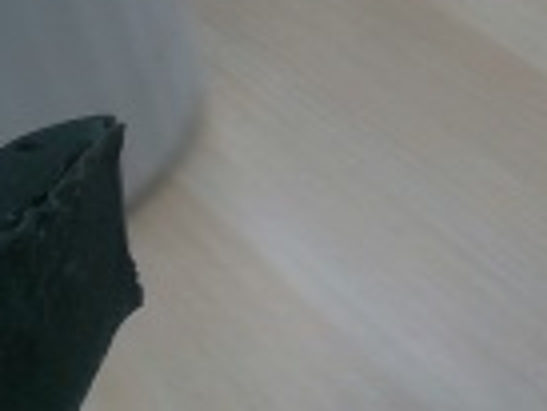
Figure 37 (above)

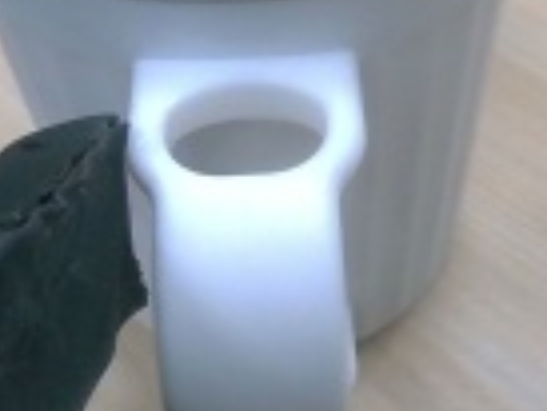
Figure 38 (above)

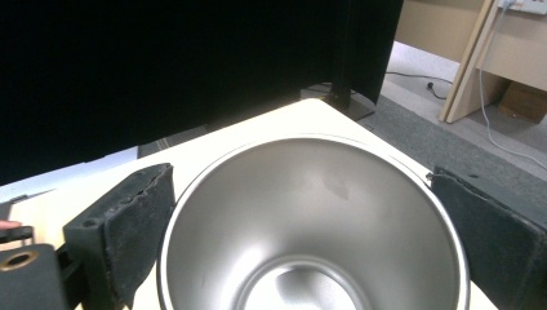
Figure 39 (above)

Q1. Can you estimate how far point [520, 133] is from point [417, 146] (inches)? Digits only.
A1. 22.2

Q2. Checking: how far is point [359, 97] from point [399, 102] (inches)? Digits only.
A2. 9.7

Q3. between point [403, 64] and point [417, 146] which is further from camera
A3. point [403, 64]

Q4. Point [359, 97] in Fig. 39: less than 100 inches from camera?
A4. Yes

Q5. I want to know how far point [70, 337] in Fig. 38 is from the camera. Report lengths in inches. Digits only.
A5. 3.3

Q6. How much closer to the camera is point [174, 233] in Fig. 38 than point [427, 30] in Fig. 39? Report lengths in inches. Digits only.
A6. 55.0

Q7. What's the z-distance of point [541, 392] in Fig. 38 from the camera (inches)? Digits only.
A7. 6.8

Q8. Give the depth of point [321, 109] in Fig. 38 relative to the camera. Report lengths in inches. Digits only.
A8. 4.5

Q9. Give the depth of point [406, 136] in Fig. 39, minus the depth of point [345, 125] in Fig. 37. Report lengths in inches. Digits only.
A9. 51.3

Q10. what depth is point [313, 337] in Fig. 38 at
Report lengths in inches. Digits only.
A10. 3.9

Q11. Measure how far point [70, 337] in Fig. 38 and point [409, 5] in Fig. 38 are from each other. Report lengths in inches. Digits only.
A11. 2.5

